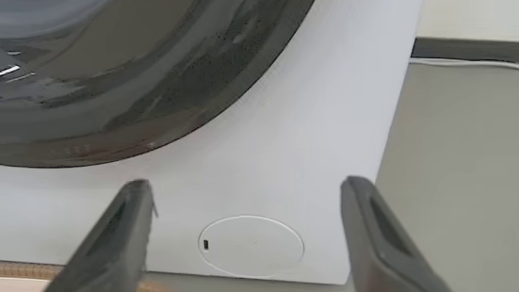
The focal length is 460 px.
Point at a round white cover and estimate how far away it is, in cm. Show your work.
Location: (250, 245)
Endpoints: (199, 247), (303, 247)
Apparent size = 303 - 199 = 104 px
Physical size ≈ 11.1 cm
Depth = focal length * physical size / apparent size = 460 * 11.1 / 104 = 49.1 cm
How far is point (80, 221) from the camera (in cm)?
46.9
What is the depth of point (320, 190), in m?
0.428
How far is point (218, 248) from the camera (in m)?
0.494
